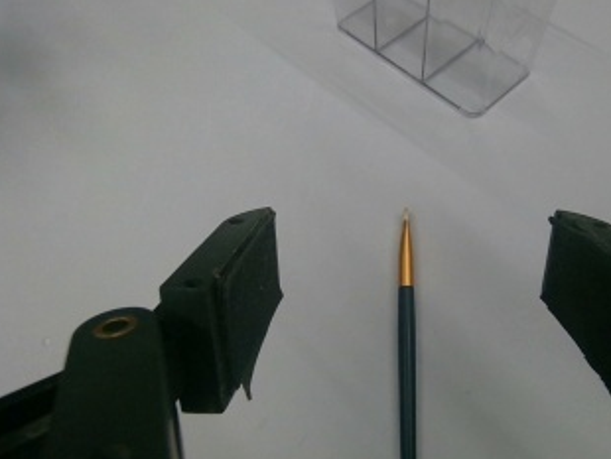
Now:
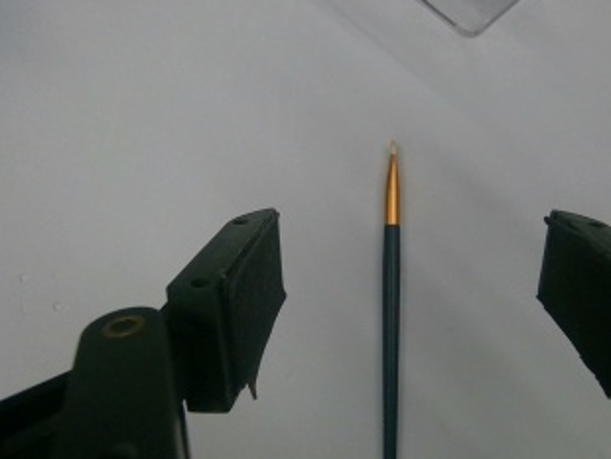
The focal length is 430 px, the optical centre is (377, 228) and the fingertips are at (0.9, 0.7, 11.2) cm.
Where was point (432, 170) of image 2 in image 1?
[444, 234]
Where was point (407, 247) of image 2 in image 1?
[421, 308]
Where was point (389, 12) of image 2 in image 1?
[399, 99]
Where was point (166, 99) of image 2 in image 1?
[194, 172]
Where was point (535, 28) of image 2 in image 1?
[533, 109]
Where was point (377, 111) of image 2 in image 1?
[390, 182]
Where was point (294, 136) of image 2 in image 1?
[312, 205]
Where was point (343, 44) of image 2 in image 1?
[358, 125]
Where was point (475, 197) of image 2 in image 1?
[486, 259]
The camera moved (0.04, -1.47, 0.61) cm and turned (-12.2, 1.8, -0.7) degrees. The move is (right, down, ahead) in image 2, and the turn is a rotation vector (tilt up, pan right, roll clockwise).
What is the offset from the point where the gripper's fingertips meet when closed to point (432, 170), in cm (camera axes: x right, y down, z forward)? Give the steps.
Match in image 1: (444, 234)
Lens distortion: small
Corrected for the turn = (444, 234) rotated by (12.2, -1.8, 0.7) degrees = (432, 142)
Parallax in y = 142 − 170 = -28 px
Pixels from centre = 142 − 228 = -86 px
Depth = (focal length × move down − pixels from centre × move ahead) / parallax = (430 × (-1.47) − (-86) × 0.61) / (-28) = (-632.1 − (-52.46)) / (-28) = -579.64 / (-28) = 20.7 cm
Right of the camera = (x − centre x) × depth / focal length = (432 − 377) × 20.7 / 430 = 2.6 cm
Down from the camera = (y − centre y) × depth / focal length = (170 − 228) × 20.7 / 430 = -2.8 cm
Offset = (right, down, depth) − fingertips = (2.6, -2.8, 20.7) − (0.9, 0.7, 11.2) = (1.7, -3.5, 9.5) cm
If I closed now, would that point be between the fingertips? no
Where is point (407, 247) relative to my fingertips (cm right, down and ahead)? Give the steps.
Match in image 1: (421, 308)
Lens distortion: small
Corrected for the turn = (421, 308) rotated by (12.2, -1.8, 0.7) degrees = (406, 216)
Parallax in y = 216 − 247 = -31 px
Pixels from centre = 216 − 228 = -12 px
Depth = (focal length × move down − pixels from centre × move ahead) / parallax = (430 × (-1.47) − (-12) × 0.61) / (-31) = (-632.1 − (-7.32)) / (-31) = -624.78 / (-31) = 20.2 cm
Right of the camera = (x − centre x) × depth / focal length = (407 − 377) × 20.2 / 430 = 1.4 cm
Down from the camera = (y − centre y) × depth / focal length = (247 − 228) × 20.2 / 430 = 0.9 cm
Offset = (right, down, depth) − fingertips = (1.4, 0.9, 20.2) − (0.9, 0.7, 11.2) = (0.5, 0.2, 9.0) cm
If I closed now, would that point be between the fingertips? no
